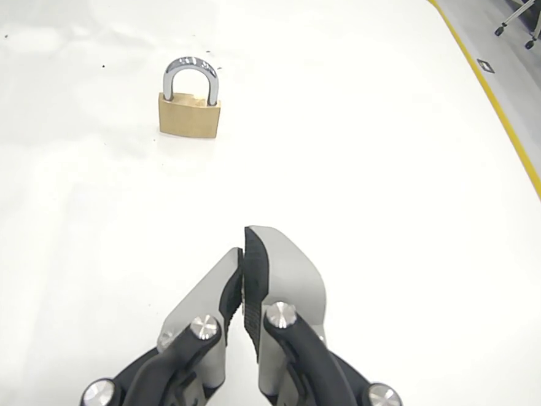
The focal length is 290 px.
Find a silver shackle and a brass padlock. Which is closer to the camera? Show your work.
Silver shackle: at (183, 63), depth ≈ 19.1 cm
Brass padlock: at (185, 115), depth ≈ 21.6 cm
Comparison: 19.1 < 21.6
Closer to the camera: silver shackle
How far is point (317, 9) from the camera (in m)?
0.344
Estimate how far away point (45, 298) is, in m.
0.170
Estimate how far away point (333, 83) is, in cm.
29.5
